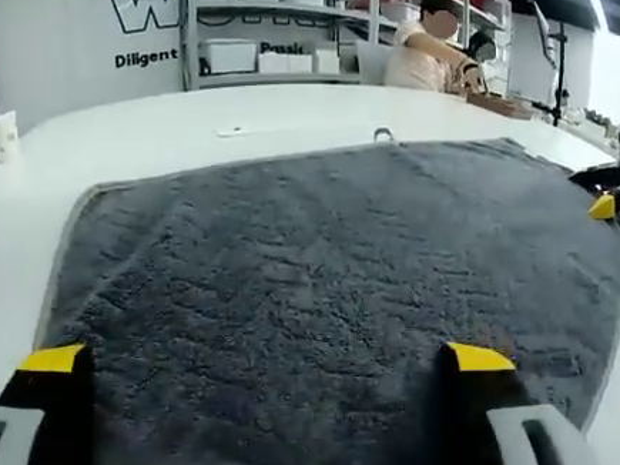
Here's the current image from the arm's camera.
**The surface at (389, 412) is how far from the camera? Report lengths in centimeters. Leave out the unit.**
9.2

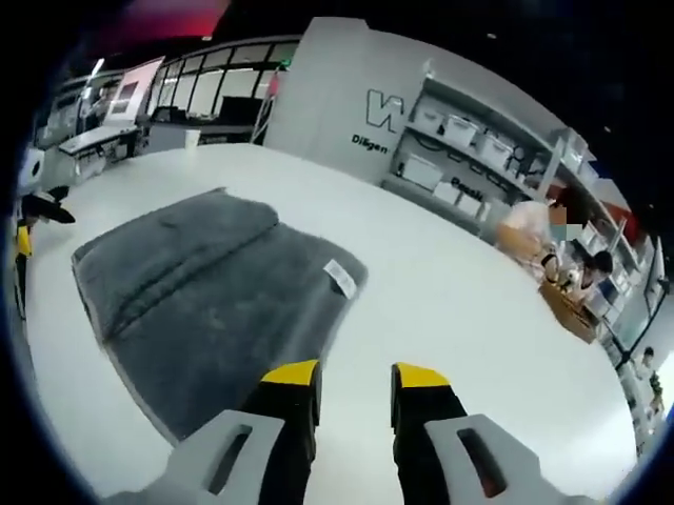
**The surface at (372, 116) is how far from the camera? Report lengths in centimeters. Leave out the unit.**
224.3

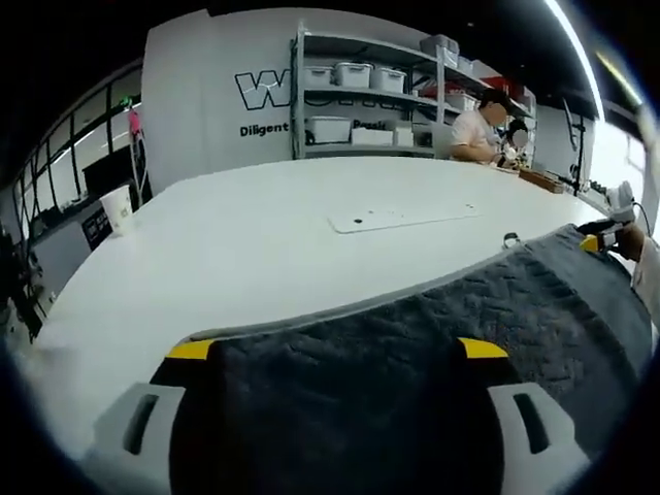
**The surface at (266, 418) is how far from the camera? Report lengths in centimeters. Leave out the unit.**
6.4

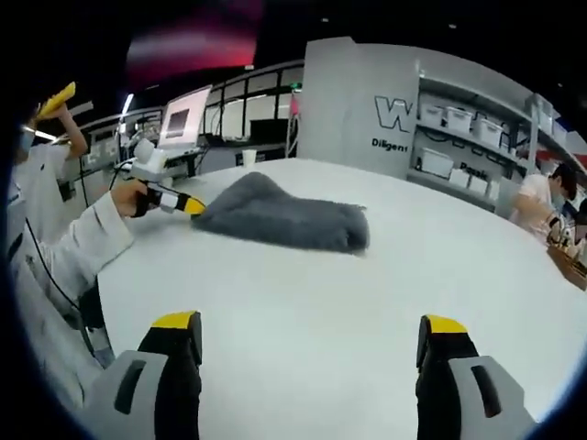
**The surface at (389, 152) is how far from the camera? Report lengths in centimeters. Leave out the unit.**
235.5

